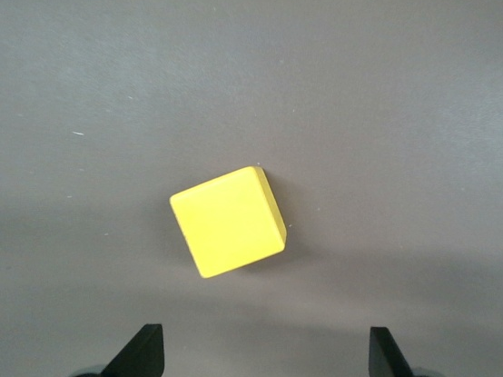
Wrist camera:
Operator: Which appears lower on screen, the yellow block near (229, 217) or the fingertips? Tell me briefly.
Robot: The fingertips are lower in the picture.
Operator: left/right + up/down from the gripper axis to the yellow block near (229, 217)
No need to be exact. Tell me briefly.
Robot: It's 1in to the left and 2in up.
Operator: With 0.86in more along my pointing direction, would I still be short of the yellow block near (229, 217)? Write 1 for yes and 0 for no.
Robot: 1
